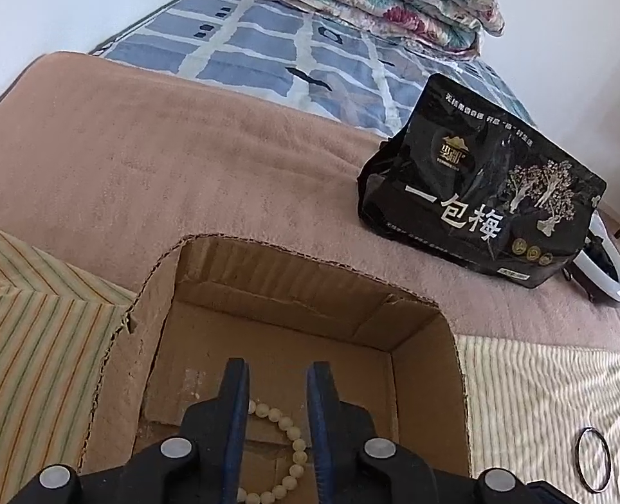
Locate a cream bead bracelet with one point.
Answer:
(300, 453)

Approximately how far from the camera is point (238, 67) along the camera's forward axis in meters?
0.51

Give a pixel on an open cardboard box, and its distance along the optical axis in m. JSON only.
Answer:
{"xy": [303, 265], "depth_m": 0.216}

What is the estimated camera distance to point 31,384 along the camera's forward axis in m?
0.17

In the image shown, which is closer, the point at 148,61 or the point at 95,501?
the point at 95,501

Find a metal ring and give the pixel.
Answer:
(594, 458)

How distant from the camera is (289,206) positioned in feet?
1.11

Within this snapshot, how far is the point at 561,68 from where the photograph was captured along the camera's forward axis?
1312 millimetres

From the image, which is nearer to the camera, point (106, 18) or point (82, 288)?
point (82, 288)

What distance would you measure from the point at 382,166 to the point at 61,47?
42.0cm

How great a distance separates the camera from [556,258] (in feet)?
1.16

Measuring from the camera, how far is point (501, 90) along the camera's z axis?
110.5 cm

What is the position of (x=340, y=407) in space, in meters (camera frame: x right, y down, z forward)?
(0.008, 0.038, 0.092)

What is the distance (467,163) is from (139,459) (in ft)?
1.05

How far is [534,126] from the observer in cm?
97.3

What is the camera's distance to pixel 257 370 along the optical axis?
22.3 cm

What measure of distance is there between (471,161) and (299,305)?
0.648 ft

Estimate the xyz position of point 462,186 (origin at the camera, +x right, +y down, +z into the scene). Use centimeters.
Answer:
(13.2, -5.7, 32.2)

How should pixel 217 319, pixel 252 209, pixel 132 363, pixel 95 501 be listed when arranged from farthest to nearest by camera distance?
pixel 252 209
pixel 217 319
pixel 132 363
pixel 95 501

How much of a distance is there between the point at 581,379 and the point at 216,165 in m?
0.42
